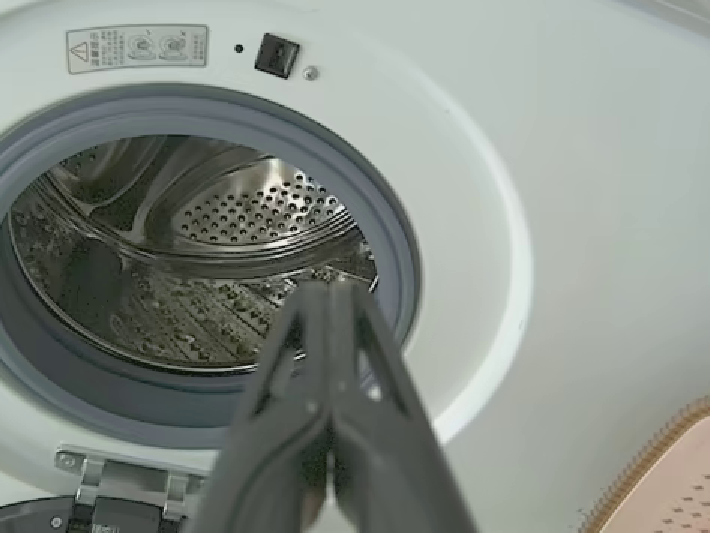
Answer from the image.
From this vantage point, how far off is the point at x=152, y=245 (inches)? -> 37 inches
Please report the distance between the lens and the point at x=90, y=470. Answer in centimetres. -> 64 centimetres
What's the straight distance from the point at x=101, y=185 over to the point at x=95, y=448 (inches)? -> 15 inches
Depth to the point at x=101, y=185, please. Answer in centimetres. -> 90 centimetres
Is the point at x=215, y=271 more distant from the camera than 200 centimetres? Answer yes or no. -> No
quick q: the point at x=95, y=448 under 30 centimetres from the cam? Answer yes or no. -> No
